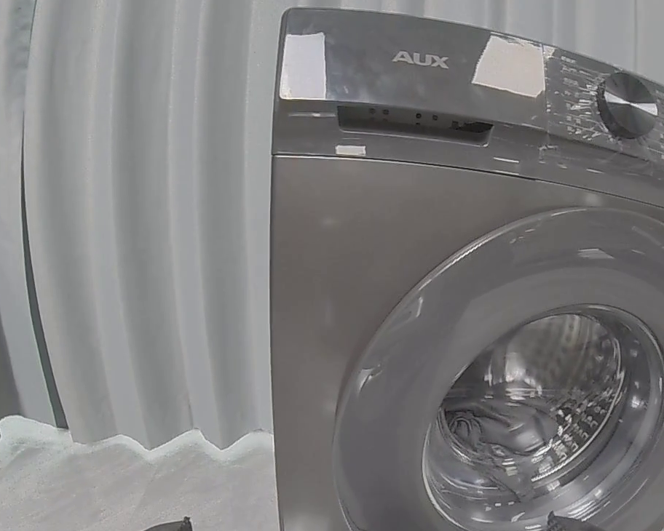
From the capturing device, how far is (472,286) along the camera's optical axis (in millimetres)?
294

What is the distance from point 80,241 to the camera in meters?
0.885

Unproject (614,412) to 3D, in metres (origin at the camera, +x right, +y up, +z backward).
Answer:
(0.381, -0.185, -0.404)

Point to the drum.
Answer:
[485,430]

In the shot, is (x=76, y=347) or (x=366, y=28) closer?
(x=366, y=28)

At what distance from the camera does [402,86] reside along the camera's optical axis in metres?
0.283

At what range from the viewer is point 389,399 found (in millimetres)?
296

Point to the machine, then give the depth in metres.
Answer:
[477, 332], 0.306 metres

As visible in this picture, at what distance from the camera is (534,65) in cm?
28.3

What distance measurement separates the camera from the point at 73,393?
2.985 feet

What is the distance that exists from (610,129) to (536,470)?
45.4cm

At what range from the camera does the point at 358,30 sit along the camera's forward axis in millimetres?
284

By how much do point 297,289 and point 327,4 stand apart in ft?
2.499

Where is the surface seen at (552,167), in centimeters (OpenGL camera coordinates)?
(18.4, 8.9, -29.3)

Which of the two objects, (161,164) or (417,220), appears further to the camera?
(161,164)

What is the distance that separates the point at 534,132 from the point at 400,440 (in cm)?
28.6

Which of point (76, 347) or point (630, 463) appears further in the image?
point (76, 347)

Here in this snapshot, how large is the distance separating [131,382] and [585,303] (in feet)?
3.369

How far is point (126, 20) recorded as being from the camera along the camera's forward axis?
76.8 centimetres
